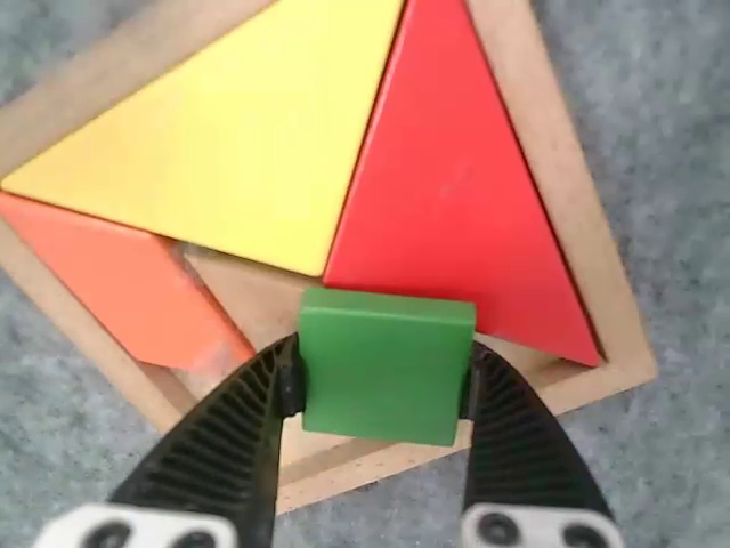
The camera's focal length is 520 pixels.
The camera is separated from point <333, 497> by 16.6 centimetres.
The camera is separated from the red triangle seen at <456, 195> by 10.7 centimetres.
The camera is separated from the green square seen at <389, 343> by 11.0 centimetres.
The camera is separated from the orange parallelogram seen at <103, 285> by 12.1 centimetres.
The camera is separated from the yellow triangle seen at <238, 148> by 10.3 centimetres.
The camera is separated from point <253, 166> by 10.5 centimetres.
